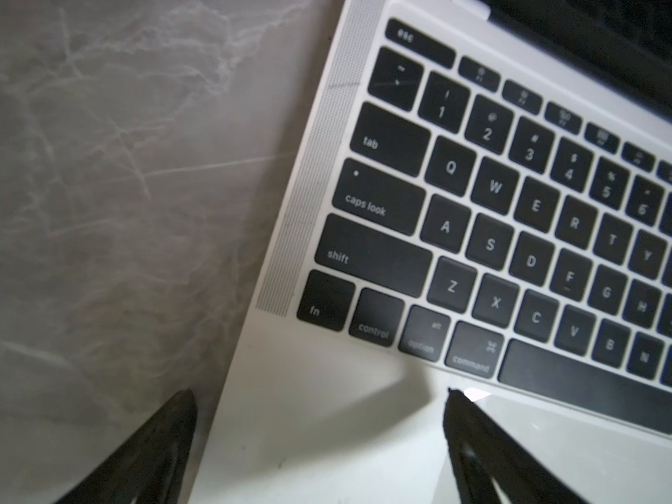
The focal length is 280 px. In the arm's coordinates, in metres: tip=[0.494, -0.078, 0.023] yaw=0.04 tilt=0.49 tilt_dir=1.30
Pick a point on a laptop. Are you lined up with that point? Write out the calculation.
Laptop: pixel (494, 250)
Spot straight below the gripper: (316, 404)
Error right in the image ≈ 0.065 m
Error up in the image ≈ 0.049 m
Image right, in the arm's axes = (cos(yaw), sin(yaw)) = (cos(0.04), sin(0.04)) = (0.999, 0.040)
Image up, in the arm's axes = (-sin(yaw), cos(yaw)) = (-0.040, 0.999)
Move = error right × image right + error up × image up = 0.065 × (0.999, 0.040) + 0.049 × (-0.040, 0.999) = (0.063, 0.052) m
New position = tip + move = (0.494, -0.078) + (0.063, 0.052) = (0.557, -0.026) m
Distance to move = √(0.063² + 0.052²) = 0.082 m
Lined up (within 0.02 m)? 0.082 ≥ 0.02, so no
